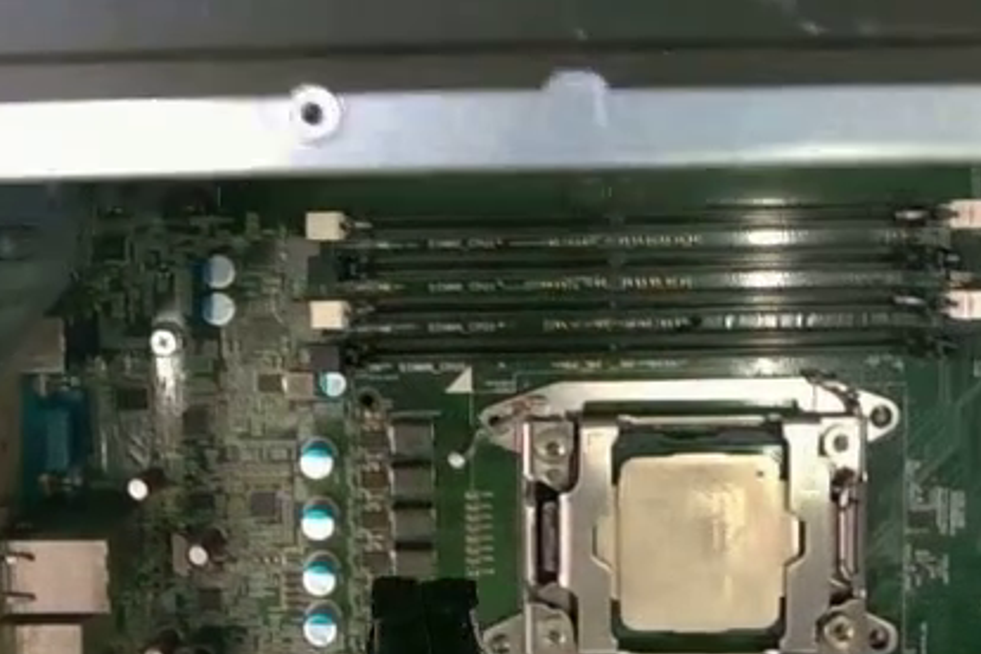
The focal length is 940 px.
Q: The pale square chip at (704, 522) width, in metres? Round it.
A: 0.04 m
